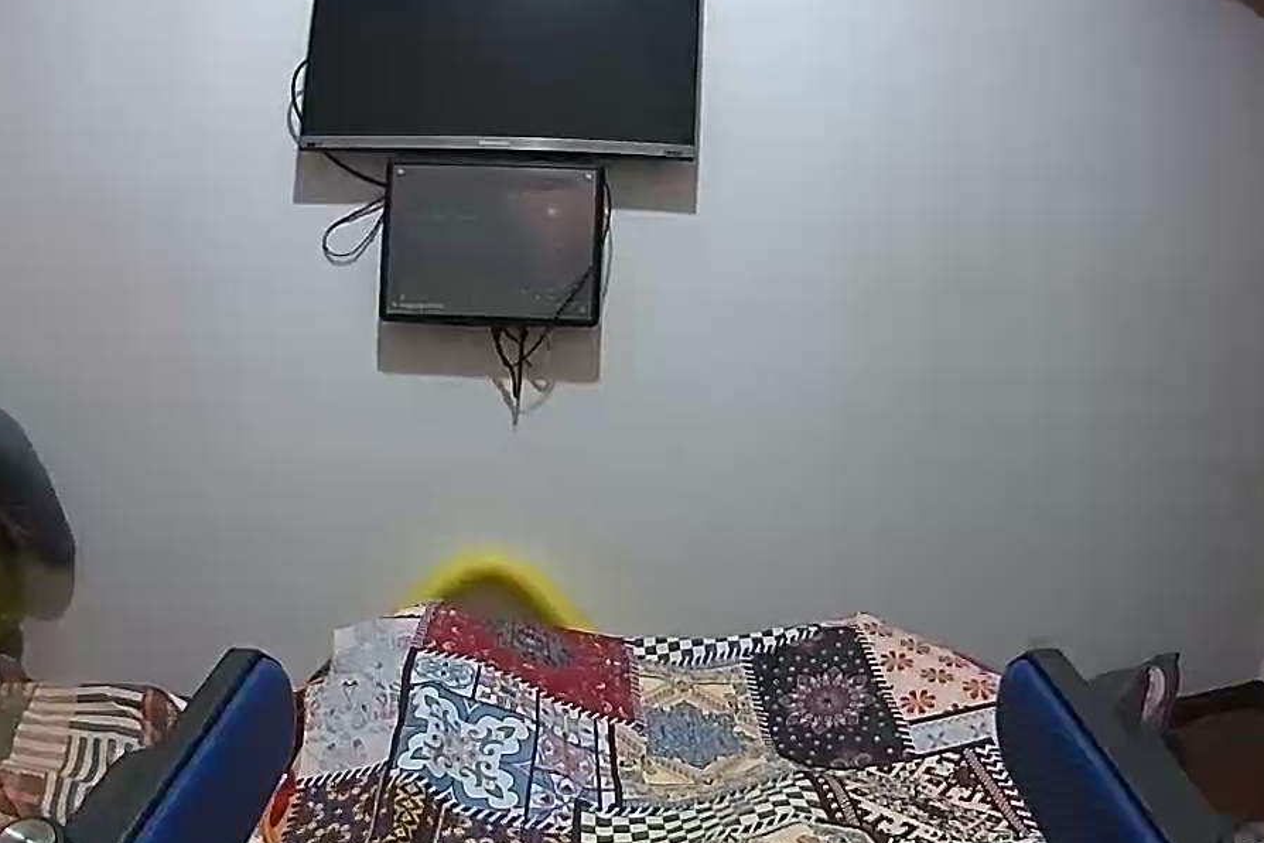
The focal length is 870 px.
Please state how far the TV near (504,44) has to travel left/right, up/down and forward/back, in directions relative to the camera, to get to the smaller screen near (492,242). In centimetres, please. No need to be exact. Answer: left by 1 / down by 37 / forward by 4
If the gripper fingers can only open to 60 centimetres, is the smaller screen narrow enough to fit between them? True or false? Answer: True
